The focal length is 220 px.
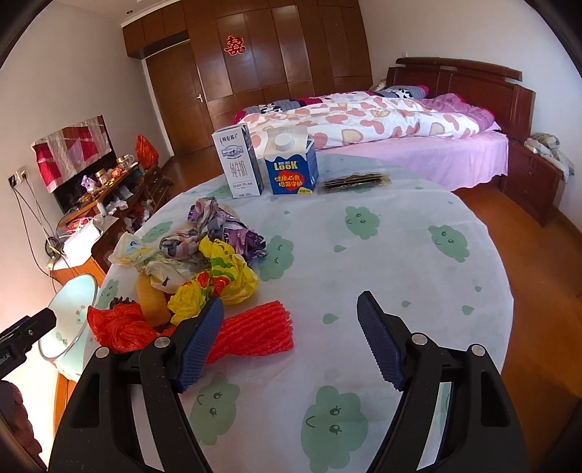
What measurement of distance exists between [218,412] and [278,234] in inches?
8.76

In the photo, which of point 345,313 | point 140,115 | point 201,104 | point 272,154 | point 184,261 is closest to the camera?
point 345,313

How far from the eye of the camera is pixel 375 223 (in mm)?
274

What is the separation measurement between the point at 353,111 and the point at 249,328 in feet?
4.058

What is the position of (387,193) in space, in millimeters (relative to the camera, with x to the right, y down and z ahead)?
(152, -69, 315)

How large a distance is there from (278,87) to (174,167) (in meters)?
2.020

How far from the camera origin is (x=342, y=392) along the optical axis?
0.132m

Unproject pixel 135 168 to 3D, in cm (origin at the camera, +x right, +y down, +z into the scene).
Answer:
(-130.7, -60.2, 153.8)

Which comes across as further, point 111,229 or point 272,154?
point 111,229

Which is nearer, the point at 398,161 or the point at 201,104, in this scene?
the point at 398,161

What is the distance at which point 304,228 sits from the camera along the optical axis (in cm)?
29.6

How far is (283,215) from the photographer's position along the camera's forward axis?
32.7 cm

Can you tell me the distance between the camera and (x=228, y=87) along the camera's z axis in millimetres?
2665

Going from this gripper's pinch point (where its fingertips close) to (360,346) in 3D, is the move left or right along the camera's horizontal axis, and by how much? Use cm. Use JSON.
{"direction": "right", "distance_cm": 5.8}

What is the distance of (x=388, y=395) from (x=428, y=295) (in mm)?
101

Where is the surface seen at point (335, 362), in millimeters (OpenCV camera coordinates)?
(37, 98, 155)

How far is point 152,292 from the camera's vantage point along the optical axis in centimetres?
19.3

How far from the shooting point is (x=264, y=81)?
2.693 m

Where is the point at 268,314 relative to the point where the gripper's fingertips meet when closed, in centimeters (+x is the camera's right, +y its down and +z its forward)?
(-1.7, 2.3, 4.2)

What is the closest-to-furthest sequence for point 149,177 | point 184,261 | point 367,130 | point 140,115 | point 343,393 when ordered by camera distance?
1. point 343,393
2. point 184,261
3. point 367,130
4. point 149,177
5. point 140,115

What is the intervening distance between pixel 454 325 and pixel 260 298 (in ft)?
0.620

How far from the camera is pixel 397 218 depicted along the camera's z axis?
271mm

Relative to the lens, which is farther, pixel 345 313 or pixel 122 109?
pixel 122 109

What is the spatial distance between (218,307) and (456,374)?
0.114m

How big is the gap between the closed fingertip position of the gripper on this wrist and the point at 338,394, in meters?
0.084

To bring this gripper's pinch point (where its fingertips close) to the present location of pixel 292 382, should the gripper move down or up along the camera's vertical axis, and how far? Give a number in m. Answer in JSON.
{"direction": "down", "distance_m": 0.074}

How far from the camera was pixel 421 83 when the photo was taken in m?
1.758
